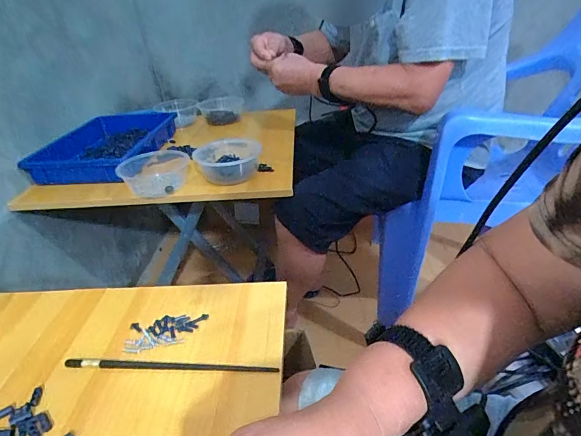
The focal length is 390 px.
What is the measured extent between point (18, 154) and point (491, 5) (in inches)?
34.95

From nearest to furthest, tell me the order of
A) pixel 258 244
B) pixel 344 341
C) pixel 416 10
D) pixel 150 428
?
pixel 150 428 < pixel 416 10 < pixel 344 341 < pixel 258 244

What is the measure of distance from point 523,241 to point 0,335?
1.786 feet

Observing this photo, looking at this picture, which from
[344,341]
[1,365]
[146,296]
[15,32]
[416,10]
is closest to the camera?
[1,365]

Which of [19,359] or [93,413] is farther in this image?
[19,359]

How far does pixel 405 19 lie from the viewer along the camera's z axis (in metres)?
0.621

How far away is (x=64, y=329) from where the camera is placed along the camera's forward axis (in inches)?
17.84

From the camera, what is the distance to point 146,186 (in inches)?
29.54

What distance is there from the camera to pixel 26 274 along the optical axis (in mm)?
778

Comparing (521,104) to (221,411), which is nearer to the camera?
(221,411)

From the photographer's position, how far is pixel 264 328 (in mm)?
447

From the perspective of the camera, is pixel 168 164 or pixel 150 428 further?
pixel 168 164

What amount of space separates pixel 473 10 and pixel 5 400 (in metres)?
0.780

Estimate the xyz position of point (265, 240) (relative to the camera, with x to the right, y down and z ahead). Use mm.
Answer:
(-76, 69, 1194)

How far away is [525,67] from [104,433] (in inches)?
41.83

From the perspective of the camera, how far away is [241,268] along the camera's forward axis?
121.0 cm

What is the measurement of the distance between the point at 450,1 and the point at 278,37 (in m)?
0.323

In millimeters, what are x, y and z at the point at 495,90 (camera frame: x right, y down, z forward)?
(386, -240, 733)

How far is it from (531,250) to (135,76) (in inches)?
44.05

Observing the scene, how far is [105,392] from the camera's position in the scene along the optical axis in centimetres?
38.3

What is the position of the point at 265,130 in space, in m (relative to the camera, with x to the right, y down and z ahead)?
(-0.064, -0.220, 0.982)

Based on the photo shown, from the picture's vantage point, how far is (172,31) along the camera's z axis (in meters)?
0.956

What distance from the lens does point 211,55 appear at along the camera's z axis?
118.2 centimetres
